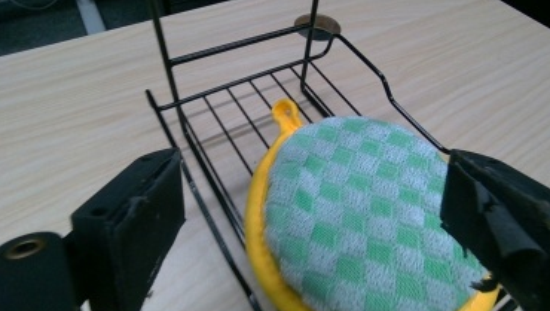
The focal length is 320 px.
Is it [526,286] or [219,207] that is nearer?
[526,286]

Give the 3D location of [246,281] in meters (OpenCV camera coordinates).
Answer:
(-0.016, 0.072, 0.185)

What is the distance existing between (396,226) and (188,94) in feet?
0.643

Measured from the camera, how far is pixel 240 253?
0.638 feet

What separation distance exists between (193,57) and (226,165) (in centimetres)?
7.6

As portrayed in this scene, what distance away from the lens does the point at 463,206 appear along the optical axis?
0.270ft

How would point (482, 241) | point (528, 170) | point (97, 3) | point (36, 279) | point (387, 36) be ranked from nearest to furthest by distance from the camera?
1. point (36, 279)
2. point (482, 241)
3. point (528, 170)
4. point (387, 36)
5. point (97, 3)

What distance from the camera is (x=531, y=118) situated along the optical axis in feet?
0.892

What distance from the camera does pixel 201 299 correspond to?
18.0 centimetres

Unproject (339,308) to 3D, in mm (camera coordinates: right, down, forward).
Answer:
(25, 58, 123)

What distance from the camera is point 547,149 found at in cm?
25.3

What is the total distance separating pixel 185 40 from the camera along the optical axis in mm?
307

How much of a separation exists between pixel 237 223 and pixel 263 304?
0.161 feet

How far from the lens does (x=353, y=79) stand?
28.7 centimetres

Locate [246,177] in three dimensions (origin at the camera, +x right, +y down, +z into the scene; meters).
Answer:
(-0.020, 0.015, 0.224)

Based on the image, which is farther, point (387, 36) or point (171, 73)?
point (387, 36)

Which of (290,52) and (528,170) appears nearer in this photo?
(528,170)

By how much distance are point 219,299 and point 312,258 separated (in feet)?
0.256

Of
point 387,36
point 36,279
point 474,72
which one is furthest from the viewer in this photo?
point 387,36

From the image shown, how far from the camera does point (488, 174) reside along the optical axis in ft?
0.249

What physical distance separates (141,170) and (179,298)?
12.5 cm

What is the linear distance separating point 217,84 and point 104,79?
94mm

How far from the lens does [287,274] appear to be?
13.2 centimetres
